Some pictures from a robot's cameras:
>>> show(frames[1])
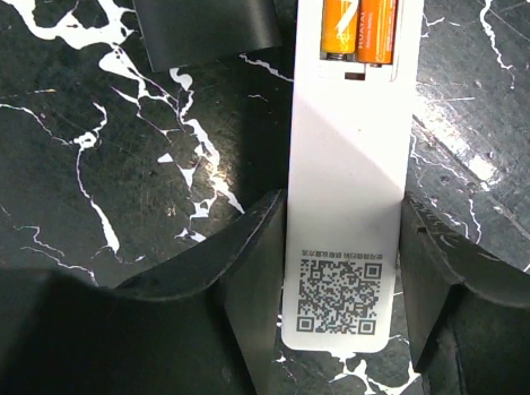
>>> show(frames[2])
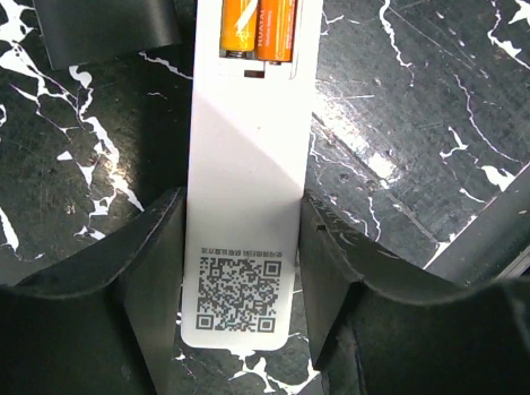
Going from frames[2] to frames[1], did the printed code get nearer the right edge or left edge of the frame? right edge
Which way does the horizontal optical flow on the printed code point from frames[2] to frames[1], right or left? right
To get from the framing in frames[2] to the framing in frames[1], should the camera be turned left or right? left
